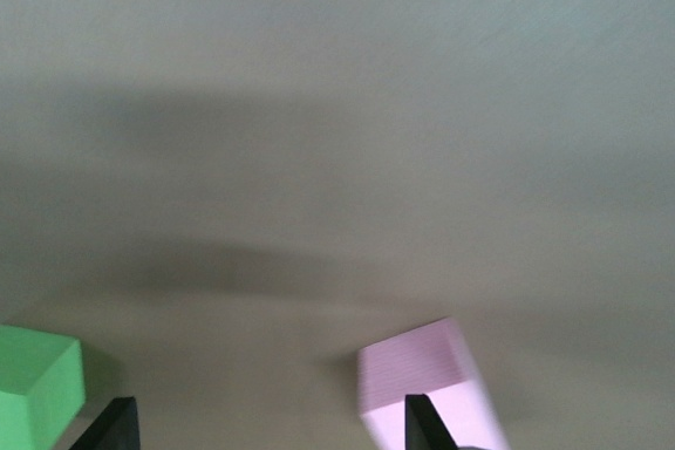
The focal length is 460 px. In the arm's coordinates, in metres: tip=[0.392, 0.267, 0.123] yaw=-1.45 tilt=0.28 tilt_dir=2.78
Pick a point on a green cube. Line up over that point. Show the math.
Green cube: at (14, 404)
Spot straight below the gripper: (309, 262)
Error right in the picture ≈ -0.172 m
Error up in the picture ≈ -0.076 m
Picture right, in the arm's axes = (cos(yaw), sin(yaw)) = (cos(-1.45), sin(-1.45)) = (0.121, -0.993)
Picture up, in the arm's axes = (-sin(yaw), cos(yaw)) = (0.993, 0.121)
Move = error right × picture right + error up × picture up = -0.172 × (0.121, -0.993) + (-0.076) × (0.993, 0.121) = (-0.096, 0.162) m
Goal = tip + move = (0.392, 0.267) + (-0.096, 0.162) = (0.296, 0.429) m
Length of the move = √((-0.096)² + 0.162²) = 0.188 m
Lined up already (within 0.02 m)? 0.188 ≥ 0.02, so no
